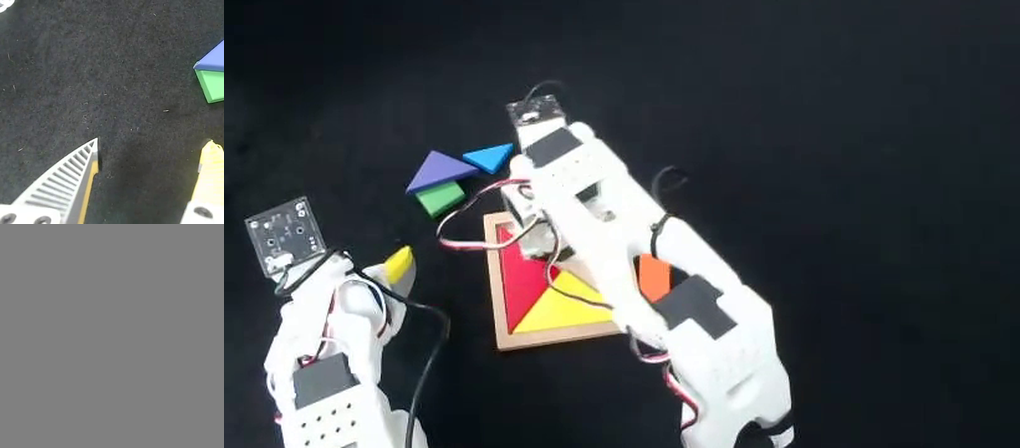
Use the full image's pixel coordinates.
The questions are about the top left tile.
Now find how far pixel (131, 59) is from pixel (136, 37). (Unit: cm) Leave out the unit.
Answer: 2.2
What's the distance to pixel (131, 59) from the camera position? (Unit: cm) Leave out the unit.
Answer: 18.1
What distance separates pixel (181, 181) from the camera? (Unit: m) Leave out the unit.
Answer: 0.154
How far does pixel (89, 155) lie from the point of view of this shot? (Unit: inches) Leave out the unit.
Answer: 4.4
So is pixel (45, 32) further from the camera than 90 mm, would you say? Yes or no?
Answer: yes
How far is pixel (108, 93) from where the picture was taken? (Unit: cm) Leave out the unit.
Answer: 17.1
